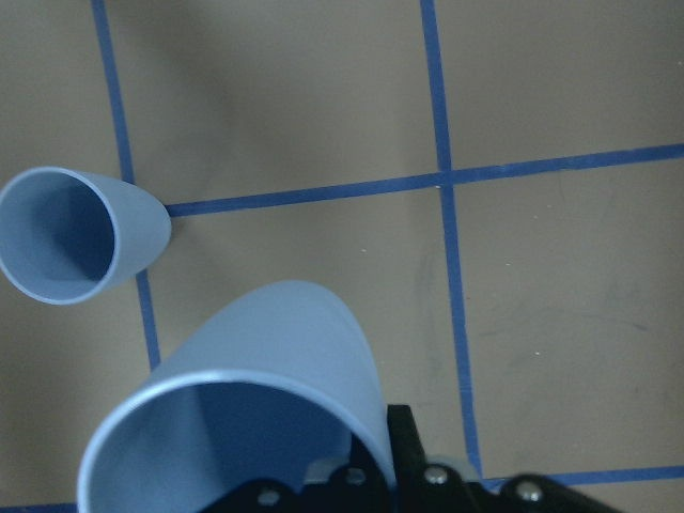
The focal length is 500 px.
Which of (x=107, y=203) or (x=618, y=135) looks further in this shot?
(x=618, y=135)

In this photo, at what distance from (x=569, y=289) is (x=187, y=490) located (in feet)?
0.987

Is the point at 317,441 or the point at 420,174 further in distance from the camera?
the point at 420,174

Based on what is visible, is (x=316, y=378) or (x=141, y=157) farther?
(x=141, y=157)

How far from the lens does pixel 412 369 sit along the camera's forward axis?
1.251 feet

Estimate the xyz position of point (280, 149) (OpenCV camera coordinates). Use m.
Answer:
(-0.048, -0.080, 0.371)

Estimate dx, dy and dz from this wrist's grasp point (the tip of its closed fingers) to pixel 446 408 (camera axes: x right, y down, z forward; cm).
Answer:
(6.7, 5.9, 22.2)

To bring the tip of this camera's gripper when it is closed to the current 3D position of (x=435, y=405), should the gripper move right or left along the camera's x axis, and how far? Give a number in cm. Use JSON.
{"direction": "right", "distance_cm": 5.8}

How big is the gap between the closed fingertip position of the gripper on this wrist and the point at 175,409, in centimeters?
6.8

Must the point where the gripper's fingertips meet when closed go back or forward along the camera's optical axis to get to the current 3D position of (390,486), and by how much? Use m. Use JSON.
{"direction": "back", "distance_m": 0.044}

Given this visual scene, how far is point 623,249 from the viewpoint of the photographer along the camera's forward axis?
1.172 feet

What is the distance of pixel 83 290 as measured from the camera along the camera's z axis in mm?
309

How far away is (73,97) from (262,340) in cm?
33.8

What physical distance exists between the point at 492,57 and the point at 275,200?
18.6cm

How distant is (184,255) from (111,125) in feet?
0.374

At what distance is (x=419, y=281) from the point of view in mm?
373

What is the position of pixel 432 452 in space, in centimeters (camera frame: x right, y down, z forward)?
(6.9, 15.3, 38.7)

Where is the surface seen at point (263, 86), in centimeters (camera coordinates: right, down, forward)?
(-6.0, -12.6, 36.7)

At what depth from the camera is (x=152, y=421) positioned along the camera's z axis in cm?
15.2

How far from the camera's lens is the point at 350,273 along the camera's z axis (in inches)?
14.84

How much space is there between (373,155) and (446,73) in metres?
0.077

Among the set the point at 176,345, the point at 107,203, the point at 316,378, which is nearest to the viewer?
the point at 316,378

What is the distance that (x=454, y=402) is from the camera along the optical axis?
1.251ft

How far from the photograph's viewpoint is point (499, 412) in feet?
1.243

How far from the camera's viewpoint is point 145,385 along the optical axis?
0.397 ft

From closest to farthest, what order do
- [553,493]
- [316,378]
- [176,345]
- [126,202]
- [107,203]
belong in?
1. [553,493]
2. [316,378]
3. [107,203]
4. [126,202]
5. [176,345]

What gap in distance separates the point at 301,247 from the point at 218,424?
0.685ft
